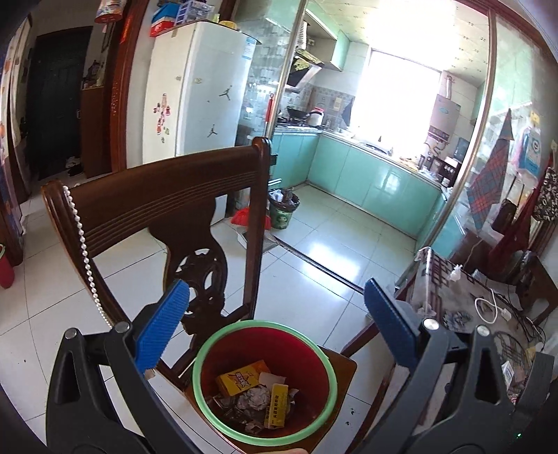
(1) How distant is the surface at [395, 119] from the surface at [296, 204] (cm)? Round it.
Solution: 200 centimetres.
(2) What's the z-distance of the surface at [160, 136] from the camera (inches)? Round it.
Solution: 46 inches.
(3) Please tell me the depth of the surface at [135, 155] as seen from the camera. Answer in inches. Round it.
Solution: 53 inches.
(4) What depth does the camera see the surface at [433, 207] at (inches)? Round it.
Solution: 81 inches.
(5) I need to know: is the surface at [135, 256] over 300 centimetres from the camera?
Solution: No.
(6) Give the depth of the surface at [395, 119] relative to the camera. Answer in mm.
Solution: 2388 millimetres.
